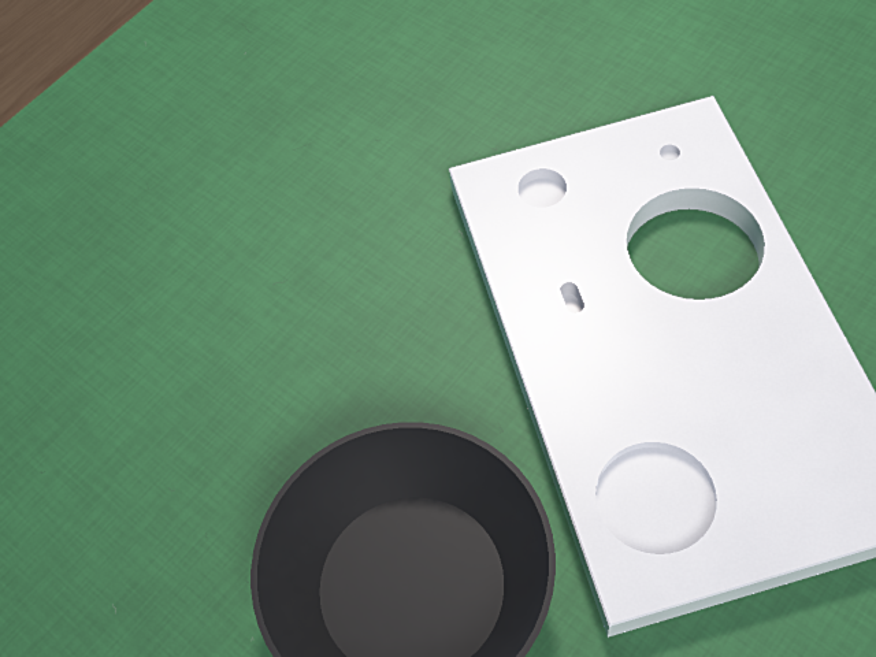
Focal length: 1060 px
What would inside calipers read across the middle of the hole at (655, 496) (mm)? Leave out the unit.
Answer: 34
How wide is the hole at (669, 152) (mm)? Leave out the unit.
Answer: 7
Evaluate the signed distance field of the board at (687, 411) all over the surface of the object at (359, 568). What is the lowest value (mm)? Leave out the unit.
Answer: 15
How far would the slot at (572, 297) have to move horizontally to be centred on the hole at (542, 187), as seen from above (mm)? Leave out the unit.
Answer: 45
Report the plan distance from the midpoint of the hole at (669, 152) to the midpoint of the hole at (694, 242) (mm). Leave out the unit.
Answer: 37
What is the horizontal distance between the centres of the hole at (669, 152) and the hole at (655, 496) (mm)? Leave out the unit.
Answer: 124
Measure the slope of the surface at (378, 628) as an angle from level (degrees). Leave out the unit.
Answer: 0
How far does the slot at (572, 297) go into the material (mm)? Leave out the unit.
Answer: 7
